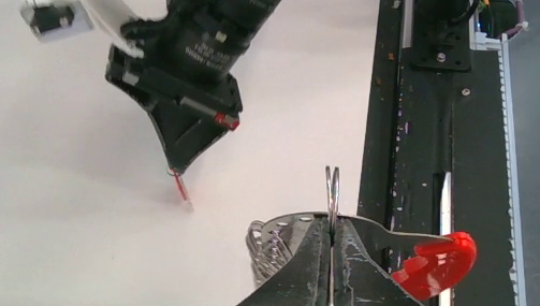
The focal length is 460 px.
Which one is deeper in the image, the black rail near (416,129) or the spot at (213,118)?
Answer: black rail near (416,129)
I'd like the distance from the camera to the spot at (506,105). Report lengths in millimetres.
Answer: 493
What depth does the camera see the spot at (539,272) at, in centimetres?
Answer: 39.7
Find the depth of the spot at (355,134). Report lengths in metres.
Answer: 0.506
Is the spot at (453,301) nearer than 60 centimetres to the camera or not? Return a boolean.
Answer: True
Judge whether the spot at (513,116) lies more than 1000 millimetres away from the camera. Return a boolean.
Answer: False
